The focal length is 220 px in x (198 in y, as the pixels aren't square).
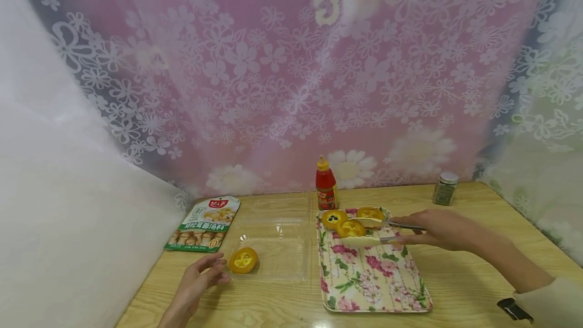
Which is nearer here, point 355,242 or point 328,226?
point 355,242

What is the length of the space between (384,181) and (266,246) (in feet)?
1.501

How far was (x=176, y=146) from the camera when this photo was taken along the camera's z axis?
0.649 metres

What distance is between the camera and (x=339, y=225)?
0.523 metres

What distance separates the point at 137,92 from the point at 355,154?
0.618 meters

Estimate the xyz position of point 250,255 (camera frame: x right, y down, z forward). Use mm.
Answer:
(-91, 260, 564)

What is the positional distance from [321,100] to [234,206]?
0.490m

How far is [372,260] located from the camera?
1.728ft

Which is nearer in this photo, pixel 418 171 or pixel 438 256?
pixel 438 256

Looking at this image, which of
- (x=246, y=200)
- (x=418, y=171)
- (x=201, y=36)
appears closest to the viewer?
(x=201, y=36)

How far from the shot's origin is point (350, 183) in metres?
0.749

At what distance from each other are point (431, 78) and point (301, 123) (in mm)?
336

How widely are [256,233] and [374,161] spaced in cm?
44.3

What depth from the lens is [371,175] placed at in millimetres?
728

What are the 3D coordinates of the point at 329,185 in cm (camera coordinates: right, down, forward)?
(12.5, 6.8, 62.7)

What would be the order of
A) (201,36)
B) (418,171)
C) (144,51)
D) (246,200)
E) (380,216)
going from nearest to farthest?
(201,36) < (144,51) < (380,216) < (418,171) < (246,200)

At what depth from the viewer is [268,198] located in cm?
79.4

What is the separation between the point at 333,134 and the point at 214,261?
1.588 feet

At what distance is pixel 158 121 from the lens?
59.2 centimetres

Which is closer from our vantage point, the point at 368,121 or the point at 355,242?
the point at 355,242

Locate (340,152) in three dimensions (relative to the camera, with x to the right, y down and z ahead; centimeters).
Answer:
(16.8, -3.8, 67.1)

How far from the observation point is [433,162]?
26.30 inches

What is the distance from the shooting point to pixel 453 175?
23.43 inches
